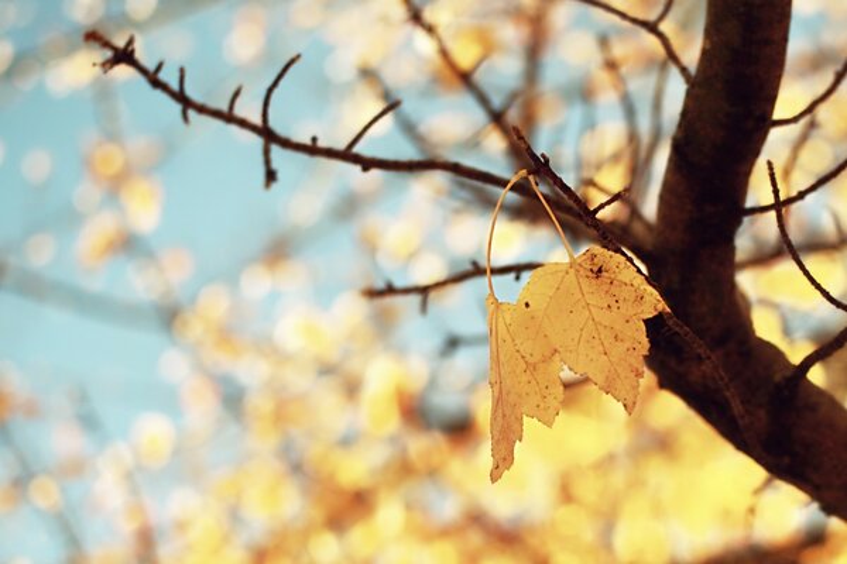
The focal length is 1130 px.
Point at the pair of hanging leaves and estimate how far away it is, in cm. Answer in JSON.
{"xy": [565, 337], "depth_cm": 38.2}
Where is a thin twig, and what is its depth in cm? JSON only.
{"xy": [448, 281], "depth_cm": 47.7}
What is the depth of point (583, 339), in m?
0.38
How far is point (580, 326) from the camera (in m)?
0.38
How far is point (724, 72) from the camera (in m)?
0.43
